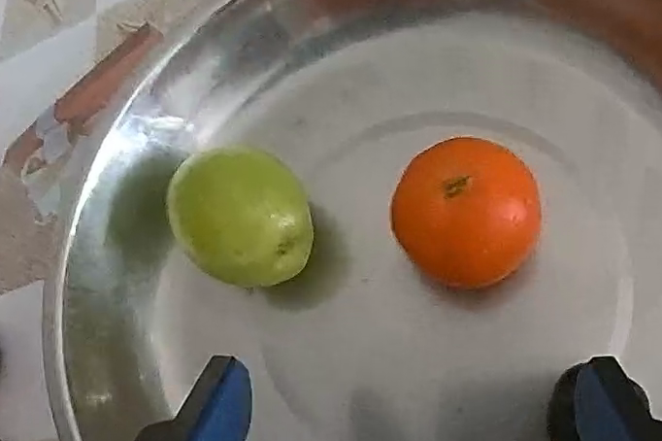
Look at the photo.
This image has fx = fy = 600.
Q1. what's the camera-frame offset from the green fruit at (236, 205) to the orange fruit at (468, 200) (left/right, up/down, forward/back)? Give it in cm. Positive means right and up and forward. Answer in JSON.
A1. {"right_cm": 6, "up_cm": 0, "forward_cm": -1}

Q2. Is the orange fruit at (468, 200) too wide to be grasped by fingers that can open only to 7.7 cm? Answer in JSON.
A2. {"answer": false}

